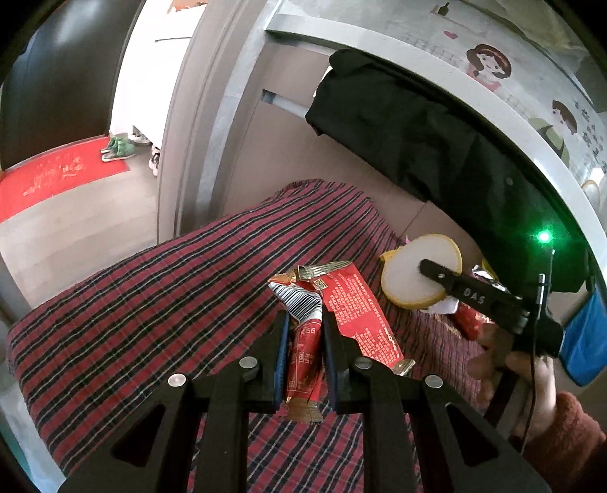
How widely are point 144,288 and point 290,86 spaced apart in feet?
1.57

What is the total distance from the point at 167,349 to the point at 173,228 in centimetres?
59.5

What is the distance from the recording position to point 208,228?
0.750ft

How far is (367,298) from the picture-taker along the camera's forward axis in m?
0.14

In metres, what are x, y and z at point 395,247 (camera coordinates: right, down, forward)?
(0.153, -0.016, 0.374)

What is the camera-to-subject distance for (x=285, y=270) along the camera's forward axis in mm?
232

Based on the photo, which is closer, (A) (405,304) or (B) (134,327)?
(B) (134,327)

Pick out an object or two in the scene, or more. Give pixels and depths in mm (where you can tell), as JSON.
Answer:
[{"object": "rust-coloured knitted sleeve", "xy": [565, 444]}, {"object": "barcode panel", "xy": [303, 303], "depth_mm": 112}, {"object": "black garment", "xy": [417, 133], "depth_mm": 306}, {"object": "flat red printed wrapper sheet", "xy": [360, 315], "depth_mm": 130}]

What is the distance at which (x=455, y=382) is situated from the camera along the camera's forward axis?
20.5cm

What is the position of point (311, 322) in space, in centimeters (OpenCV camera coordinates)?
(0.3, 2.9, 10.1)

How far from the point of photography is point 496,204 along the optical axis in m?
0.27

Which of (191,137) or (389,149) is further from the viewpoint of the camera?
(191,137)

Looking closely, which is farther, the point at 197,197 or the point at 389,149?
the point at 197,197

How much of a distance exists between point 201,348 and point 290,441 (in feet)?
0.29

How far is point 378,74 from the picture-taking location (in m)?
0.29

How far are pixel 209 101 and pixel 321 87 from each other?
0.868ft

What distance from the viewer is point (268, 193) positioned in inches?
21.41

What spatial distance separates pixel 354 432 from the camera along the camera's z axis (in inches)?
5.33
